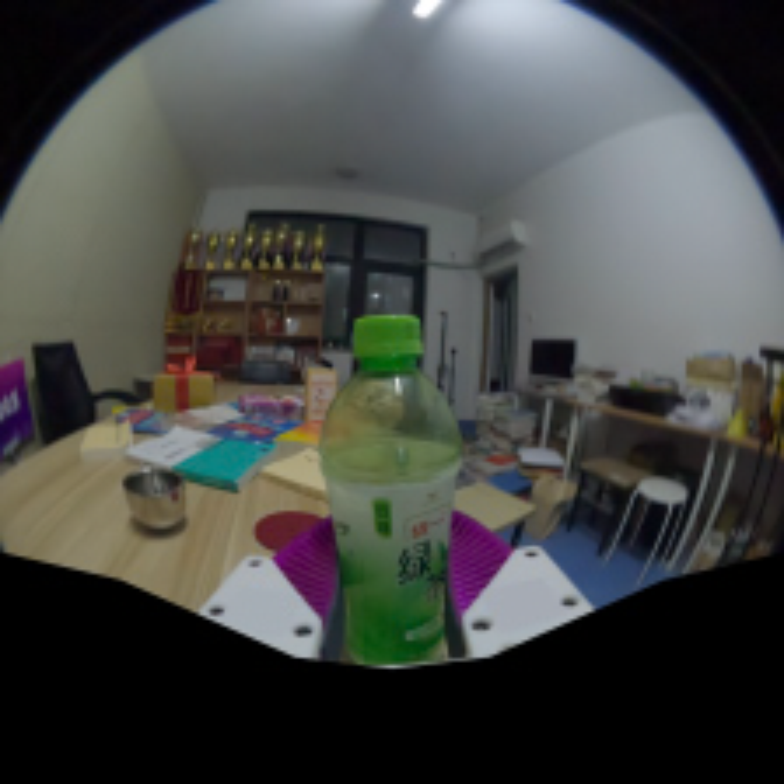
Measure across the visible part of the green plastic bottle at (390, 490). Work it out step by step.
Physical size ≈ 4.2 cm
Opposite edges: (327, 490), (453, 490)
Size in pixels = 453 - 327 = 126 px
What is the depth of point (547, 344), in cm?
235.1
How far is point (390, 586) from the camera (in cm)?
9.7
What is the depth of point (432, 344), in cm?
361.5
